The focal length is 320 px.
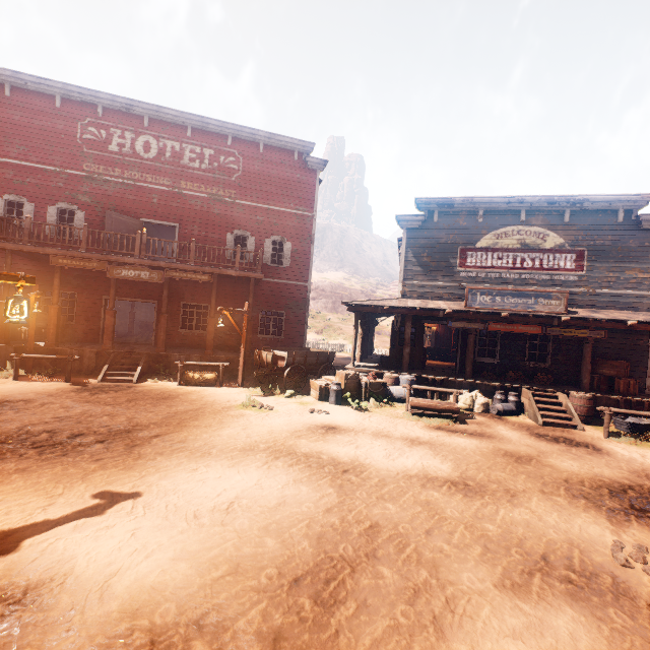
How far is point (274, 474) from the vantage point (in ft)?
18.8

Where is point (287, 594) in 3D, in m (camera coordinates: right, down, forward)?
(-0.37, 2.67, 3.21)

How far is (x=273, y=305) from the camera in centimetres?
1812

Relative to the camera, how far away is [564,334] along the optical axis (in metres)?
12.0

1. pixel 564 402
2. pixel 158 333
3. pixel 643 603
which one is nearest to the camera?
pixel 643 603

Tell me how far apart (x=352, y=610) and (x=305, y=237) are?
1737cm

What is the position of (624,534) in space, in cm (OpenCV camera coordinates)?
(436, 306, 474)

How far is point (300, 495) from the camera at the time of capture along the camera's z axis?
16.8 feet

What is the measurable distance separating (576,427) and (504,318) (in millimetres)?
4169

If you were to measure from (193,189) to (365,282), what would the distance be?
52251 mm

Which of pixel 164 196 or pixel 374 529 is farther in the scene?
pixel 164 196

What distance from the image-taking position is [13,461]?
17.9ft

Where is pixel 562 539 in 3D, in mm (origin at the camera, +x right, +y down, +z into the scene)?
(3289, 2979, 4508)

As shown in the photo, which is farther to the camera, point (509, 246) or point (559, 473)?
point (509, 246)

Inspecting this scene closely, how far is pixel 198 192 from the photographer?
17.0 metres

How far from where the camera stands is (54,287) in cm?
1300

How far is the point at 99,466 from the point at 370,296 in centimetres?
5620

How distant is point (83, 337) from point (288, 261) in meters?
10.8

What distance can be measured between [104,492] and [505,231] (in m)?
16.2

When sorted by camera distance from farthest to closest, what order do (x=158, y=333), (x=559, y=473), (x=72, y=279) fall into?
(x=72, y=279)
(x=158, y=333)
(x=559, y=473)

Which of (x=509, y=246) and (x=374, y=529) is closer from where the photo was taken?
(x=374, y=529)

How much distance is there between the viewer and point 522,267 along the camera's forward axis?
1418 centimetres

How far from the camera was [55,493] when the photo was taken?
4.64 metres
